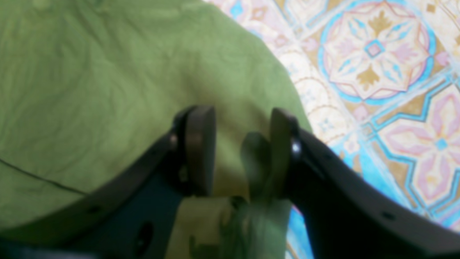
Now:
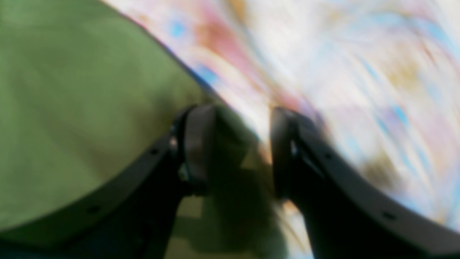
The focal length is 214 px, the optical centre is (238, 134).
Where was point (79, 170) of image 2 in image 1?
[154, 94]
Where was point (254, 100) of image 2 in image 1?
[281, 39]
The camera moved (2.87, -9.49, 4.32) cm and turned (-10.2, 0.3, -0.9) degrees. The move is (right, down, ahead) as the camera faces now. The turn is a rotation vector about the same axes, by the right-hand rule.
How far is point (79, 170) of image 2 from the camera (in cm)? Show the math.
In image 1: (154, 94)
Lens distortion: small
With the camera's turn undone = (154, 94) rotated by (10.2, -0.3, 0.9) degrees = (149, 51)
Parallax in y = 51 - 170 = -119 px
Pixels from centre = 51 - 134 = -83 px
Depth = (focal length · move down - pixels from centre · move ahead) / parallax = (214 · (-9.49) - (-83) · 4.32) / (-119) = (-2030.86 - (-358.56)) / (-119) = -1672.3 / (-119) = 14.1 cm
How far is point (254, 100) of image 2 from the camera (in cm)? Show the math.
In image 1: (281, 39)
Lens distortion: small
With the camera's turn undone = (281, 39) rotated by (10.2, -0.3, 0.9) degrees = (286, -10)
Parallax in y = -10 - 100 = -110 px
Pixels from centre = -10 - 134 = -144 px
Depth = (focal length · move down - pixels from centre · move ahead) / parallax = (214 · (-9.49) - (-144) · 4.32) / (-110) = (-2030.86 - (-622.08)) / (-110) = -1408.78 / (-110) = 12.8 cm
